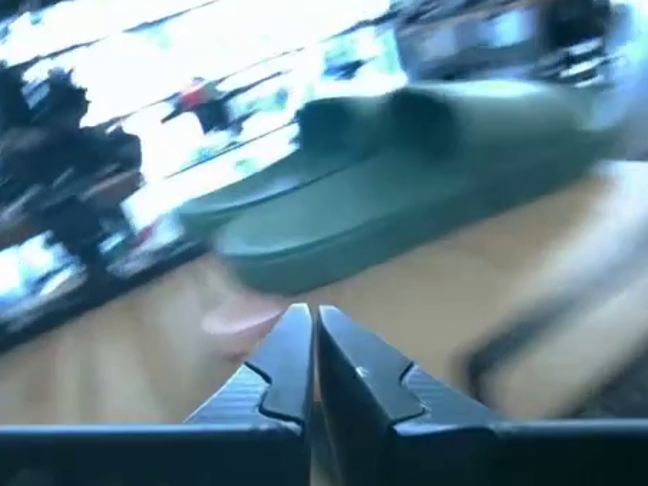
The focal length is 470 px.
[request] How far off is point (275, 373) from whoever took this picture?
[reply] About 7.0 centimetres
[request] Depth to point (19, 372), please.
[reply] About 52.6 centimetres
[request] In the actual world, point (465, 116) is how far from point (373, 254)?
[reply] About 9.3 centimetres
